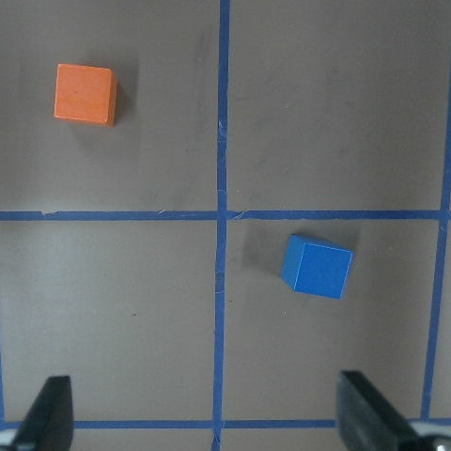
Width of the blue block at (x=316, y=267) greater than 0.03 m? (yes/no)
Yes.

